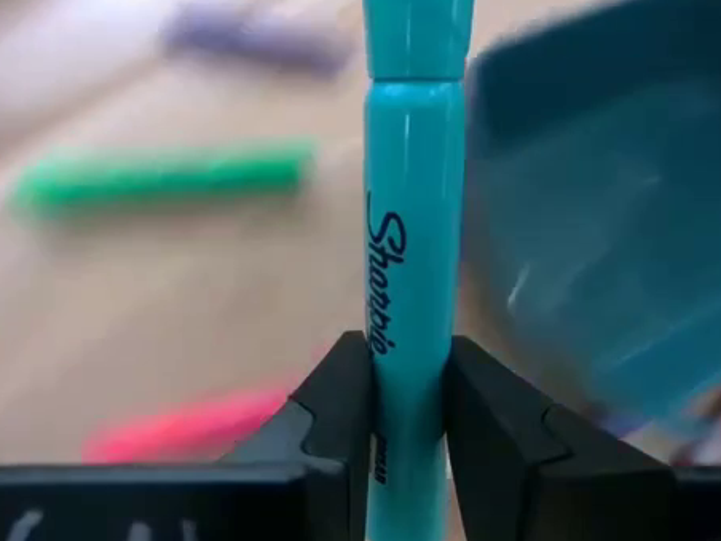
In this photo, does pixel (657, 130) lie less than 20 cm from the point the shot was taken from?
no
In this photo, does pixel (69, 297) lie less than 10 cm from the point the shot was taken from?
no
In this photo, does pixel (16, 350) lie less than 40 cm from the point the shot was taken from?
yes
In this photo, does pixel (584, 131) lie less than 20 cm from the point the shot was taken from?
no
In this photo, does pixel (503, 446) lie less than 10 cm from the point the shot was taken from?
yes
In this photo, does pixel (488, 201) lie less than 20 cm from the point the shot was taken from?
no
